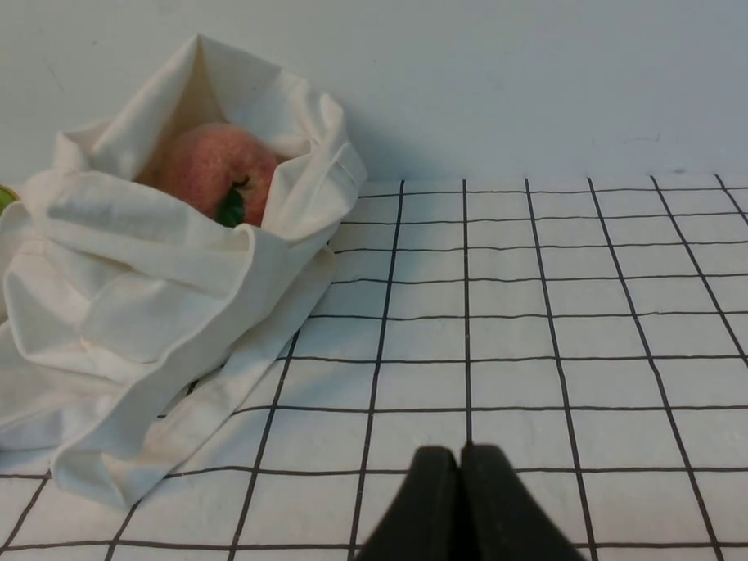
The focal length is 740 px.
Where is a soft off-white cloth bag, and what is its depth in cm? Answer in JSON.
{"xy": [136, 293], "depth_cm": 37.2}
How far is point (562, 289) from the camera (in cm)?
46.0
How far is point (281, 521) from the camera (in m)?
0.324
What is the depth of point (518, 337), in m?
0.423
